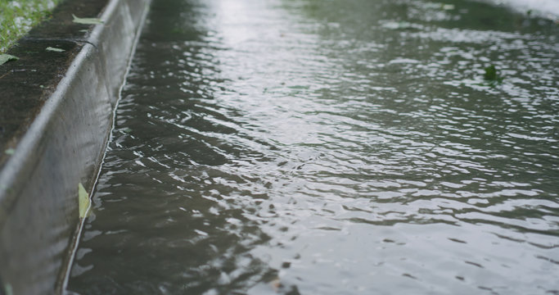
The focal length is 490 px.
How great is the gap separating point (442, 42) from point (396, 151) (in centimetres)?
291

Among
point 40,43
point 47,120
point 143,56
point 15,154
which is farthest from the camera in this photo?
point 143,56

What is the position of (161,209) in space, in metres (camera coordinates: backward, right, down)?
(-2.15, -0.52, 0.27)

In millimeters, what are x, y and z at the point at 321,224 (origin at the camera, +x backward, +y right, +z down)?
(-2066, 176, 322)

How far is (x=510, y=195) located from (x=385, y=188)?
571 millimetres

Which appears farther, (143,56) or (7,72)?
(143,56)

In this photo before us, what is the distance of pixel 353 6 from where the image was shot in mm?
7121

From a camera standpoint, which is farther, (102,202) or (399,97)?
(399,97)

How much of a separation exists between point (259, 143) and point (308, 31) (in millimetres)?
3117

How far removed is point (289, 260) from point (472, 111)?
206cm

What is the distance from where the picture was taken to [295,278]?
175cm

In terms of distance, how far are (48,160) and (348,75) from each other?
2724 millimetres

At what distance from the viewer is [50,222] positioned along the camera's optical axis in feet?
5.60

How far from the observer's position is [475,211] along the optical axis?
7.09ft

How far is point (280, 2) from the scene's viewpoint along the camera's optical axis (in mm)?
7402

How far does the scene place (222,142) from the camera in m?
2.79

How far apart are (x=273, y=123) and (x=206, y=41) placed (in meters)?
2.31

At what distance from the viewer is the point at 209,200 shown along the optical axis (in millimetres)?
2227

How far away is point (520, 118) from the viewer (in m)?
3.23

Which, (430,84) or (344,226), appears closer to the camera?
(344,226)

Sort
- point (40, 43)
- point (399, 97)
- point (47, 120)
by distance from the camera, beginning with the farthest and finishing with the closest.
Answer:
point (399, 97), point (40, 43), point (47, 120)

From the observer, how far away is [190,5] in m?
7.10

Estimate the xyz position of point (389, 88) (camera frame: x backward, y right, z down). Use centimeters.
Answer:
(-375, 85, -45)
